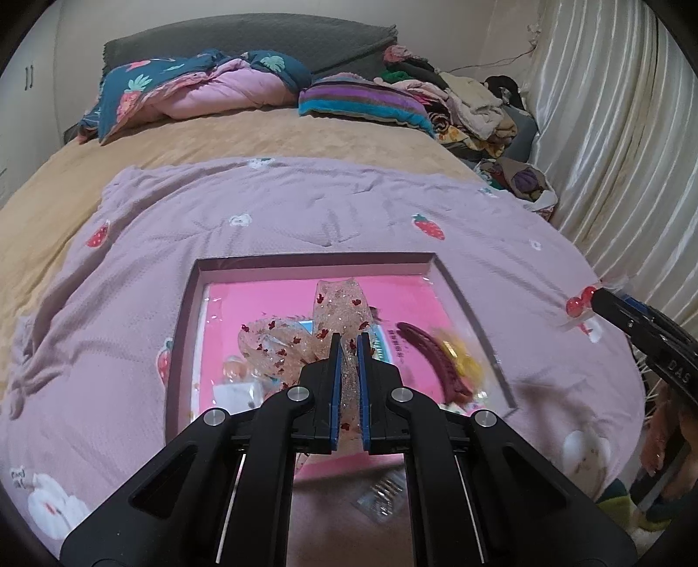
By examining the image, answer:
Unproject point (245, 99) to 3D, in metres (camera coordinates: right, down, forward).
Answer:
(-0.437, -0.756, 0.895)

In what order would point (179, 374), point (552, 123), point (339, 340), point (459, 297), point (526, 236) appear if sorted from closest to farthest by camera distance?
point (339, 340), point (179, 374), point (459, 297), point (526, 236), point (552, 123)

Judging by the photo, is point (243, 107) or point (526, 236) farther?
point (243, 107)

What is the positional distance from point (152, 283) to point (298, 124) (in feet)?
2.58

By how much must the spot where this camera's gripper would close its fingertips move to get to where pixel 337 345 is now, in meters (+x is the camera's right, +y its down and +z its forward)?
(-0.004, -0.007, -0.022)

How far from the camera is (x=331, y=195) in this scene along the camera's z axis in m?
0.47

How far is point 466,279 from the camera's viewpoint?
0.37 metres

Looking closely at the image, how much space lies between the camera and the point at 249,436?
0.211 ft

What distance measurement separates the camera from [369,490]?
161 mm

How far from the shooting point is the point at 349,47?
1359 mm

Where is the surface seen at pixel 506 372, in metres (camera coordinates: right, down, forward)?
(0.189, 0.113, 0.267)

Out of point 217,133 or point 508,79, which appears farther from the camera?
point 508,79

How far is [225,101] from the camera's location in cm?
84.8

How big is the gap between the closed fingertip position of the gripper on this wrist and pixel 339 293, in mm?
35

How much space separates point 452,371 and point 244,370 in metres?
0.19

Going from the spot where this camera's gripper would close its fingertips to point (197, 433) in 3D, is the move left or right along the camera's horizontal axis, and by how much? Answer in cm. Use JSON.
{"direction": "left", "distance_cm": 4.2}

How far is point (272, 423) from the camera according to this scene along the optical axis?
2.60 inches

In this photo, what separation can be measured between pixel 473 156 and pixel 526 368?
1.67 metres

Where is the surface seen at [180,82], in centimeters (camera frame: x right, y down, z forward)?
(-65.9, -76.9, 68.5)

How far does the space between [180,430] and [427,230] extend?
1.460 feet

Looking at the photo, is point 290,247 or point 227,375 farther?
point 290,247

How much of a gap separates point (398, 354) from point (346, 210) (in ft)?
0.86

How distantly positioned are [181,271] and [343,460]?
10.85 inches

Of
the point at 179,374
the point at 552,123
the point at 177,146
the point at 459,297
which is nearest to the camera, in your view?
the point at 179,374

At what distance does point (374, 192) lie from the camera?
508 mm

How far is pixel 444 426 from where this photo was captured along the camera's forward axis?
0.06 metres

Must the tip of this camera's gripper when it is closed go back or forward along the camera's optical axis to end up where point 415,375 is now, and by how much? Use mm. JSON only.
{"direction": "forward", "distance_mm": 124}
